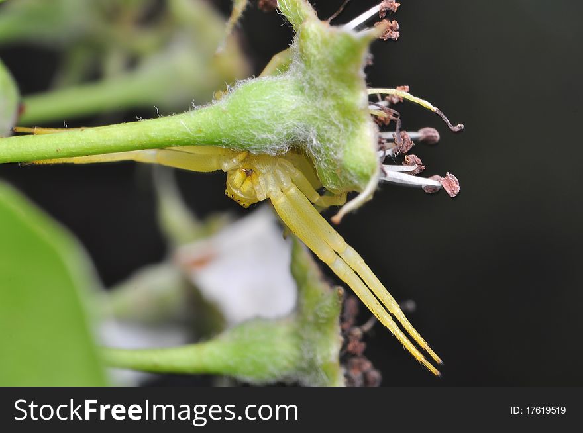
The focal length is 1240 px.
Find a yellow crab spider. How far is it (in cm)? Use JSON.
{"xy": [289, 209], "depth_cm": 5.6}
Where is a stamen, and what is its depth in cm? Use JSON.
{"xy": [417, 102], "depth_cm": 5.7}
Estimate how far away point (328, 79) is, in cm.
5.4
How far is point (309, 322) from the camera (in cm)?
6.6
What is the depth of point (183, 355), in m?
0.066
